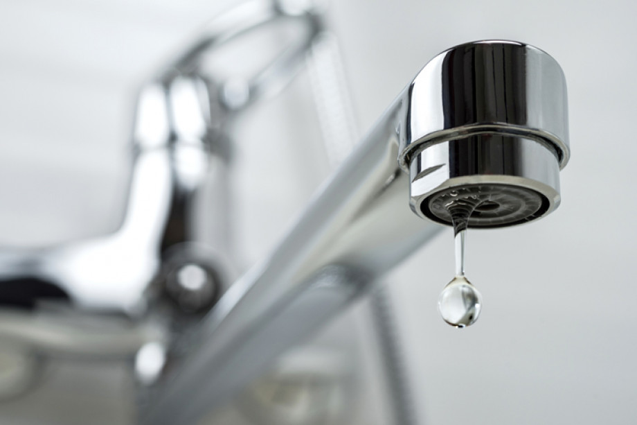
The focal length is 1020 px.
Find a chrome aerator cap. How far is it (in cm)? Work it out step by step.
Position in the image: (487, 134)
Edges: (468, 224), (508, 41)
Apparent span = sqrt((508 - 468)^2 + (224 - 41)^2) = 187 px
Real span ≈ 2.9 cm
Depth = focal length * real span / apparent span = 1020 * 2.9 / 187 = 15.8 cm
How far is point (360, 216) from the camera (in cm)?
19.5
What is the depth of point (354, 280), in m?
0.220
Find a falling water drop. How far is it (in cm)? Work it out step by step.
Position in the image: (460, 288)
Edges: (459, 202), (459, 326)
Apparent span = 326 - 202 = 124 px
Real span ≈ 2.1 cm
Depth = focal length * real span / apparent span = 1020 * 2.1 / 124 = 17.3 cm
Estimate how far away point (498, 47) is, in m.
0.159
